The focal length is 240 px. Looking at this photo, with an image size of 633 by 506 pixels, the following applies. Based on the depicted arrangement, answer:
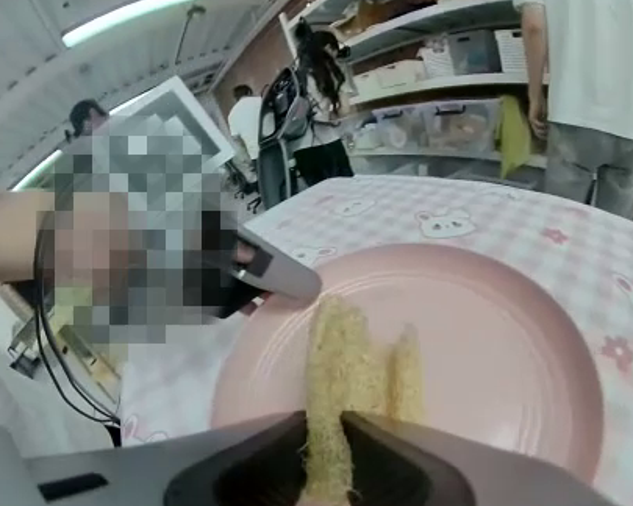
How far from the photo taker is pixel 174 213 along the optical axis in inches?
4.63

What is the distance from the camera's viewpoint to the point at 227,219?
0.148 metres

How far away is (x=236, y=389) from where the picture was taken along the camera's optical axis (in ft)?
0.521

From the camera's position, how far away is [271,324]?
197 mm

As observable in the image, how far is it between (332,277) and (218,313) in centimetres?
11.1

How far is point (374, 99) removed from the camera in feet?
5.338

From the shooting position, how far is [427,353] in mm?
154

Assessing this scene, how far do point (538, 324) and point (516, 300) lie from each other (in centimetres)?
2.5

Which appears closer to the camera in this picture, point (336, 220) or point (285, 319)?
point (285, 319)

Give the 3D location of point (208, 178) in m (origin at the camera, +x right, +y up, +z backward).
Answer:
(-0.060, 0.043, -0.127)

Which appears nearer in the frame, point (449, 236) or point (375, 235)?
point (449, 236)

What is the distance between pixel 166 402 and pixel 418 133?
1.762 m

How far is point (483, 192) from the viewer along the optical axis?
354mm

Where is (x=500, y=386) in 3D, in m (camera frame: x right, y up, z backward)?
(0.122, -0.083, -0.113)

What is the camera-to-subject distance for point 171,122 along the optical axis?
114mm

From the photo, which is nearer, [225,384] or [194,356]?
[225,384]

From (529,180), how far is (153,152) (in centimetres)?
159.4

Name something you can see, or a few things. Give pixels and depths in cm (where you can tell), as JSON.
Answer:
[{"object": "sponge", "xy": [341, 375]}, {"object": "plate", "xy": [493, 358], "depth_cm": 12.9}]
